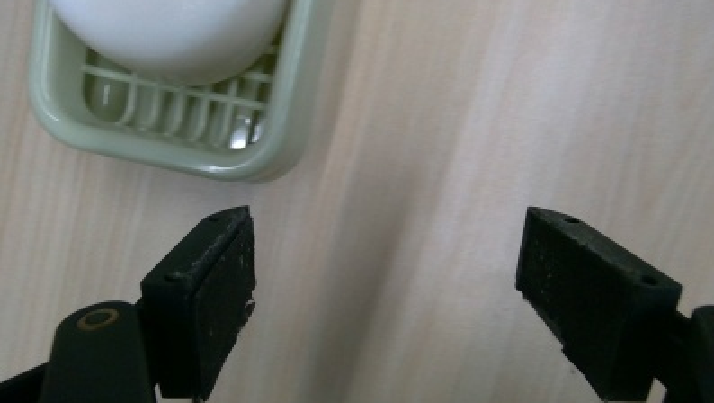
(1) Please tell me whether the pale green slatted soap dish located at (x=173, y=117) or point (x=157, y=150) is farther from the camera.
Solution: Farther: the pale green slatted soap dish located at (x=173, y=117)
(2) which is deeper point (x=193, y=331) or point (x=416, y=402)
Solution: Point (x=416, y=402).
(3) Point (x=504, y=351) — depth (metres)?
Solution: Estimated at 0.16 meters.
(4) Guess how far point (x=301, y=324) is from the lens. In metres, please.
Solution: Depth: 0.16 meters.
